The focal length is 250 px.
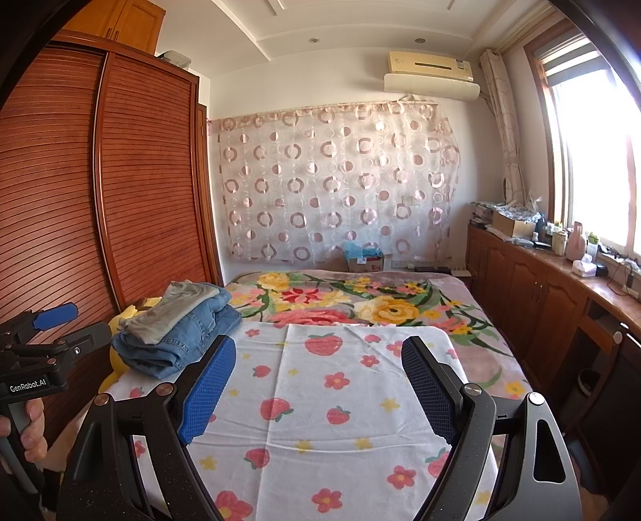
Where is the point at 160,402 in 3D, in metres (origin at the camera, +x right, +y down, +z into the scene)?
(-0.052, 0.042, 0.061)

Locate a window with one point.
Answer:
(593,140)

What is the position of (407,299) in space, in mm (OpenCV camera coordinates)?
(462, 130, 1234)

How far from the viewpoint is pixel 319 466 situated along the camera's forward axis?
23.4cm

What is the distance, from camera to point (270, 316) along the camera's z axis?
1134 millimetres

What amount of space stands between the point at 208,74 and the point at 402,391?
3120 millimetres

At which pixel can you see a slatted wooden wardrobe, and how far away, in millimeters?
(120, 180), 799 millimeters

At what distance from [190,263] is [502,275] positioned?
2.107 metres

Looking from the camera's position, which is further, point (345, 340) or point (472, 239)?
point (472, 239)

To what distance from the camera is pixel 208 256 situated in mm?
1563

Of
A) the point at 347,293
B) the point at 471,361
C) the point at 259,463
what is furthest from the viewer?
the point at 347,293

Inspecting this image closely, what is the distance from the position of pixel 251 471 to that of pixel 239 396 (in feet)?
0.471

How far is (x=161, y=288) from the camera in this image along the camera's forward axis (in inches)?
44.08

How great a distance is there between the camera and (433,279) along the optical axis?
147.0cm

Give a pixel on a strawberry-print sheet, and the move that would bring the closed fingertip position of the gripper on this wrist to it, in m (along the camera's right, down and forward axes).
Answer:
(321, 401), offset (0.002, 0.155, 0.213)

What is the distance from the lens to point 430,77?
137.8cm

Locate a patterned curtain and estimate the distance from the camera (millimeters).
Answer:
(337, 180), 2088 millimeters

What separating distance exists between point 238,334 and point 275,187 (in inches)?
76.37

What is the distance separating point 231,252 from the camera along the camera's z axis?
2.504 meters

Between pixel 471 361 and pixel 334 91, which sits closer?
pixel 471 361

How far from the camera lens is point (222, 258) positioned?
8.363 feet

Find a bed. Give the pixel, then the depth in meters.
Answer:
[473,321], 0.976 meters

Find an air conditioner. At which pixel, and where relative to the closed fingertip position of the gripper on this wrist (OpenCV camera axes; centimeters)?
[429, 74], offset (89.9, -167.5, 124.6)
